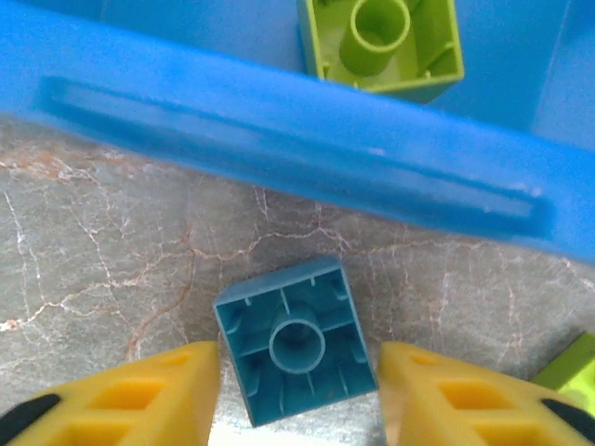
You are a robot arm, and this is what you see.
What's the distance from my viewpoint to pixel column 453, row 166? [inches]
Somewhere near 2.0 inches.
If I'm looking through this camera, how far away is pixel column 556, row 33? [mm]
101 millimeters.
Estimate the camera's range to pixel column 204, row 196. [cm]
Looks like 10.7 centimeters.
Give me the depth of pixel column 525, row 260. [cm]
It's roughly 10.9 centimeters from the lens.
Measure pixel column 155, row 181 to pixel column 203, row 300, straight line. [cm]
I'd say 3.8 centimeters.
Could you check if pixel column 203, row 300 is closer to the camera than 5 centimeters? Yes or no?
no
